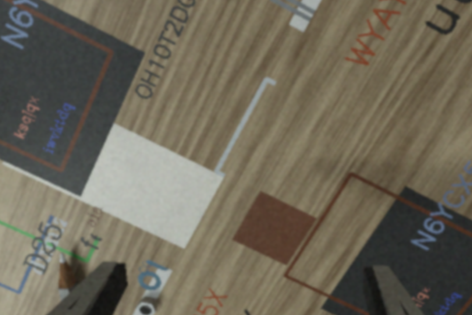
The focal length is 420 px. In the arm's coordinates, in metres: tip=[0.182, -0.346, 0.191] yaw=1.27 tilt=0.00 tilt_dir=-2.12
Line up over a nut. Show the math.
Nut: pixel (144, 310)
Where the gripper would land: (262, 141)
Offset right in the image ≈ -0.067 m
Offset up in the image ≈ -0.102 m
Image right, in the arm's axes = (cos(yaw), sin(yaw)) = (cos(1.27), sin(1.27)) = (0.296, 0.955)
Image up, in the arm's axes = (-sin(yaw), cos(yaw)) = (-0.955, 0.296)
Move = offset right * image right + offset up * image up = -0.067 * (0.296, 0.955) + (-0.102) * (-0.955, 0.296) = (0.078, -0.094) m
Target = tip + move = (0.182, -0.346) + (0.078, -0.094) = (0.260, -0.440) m
Length of the move = sqrt(0.078^2 + (-0.094)^2) = 0.122 m
Lined up before the move (within 0.02 m)? 0.122 >= 0.02, so no
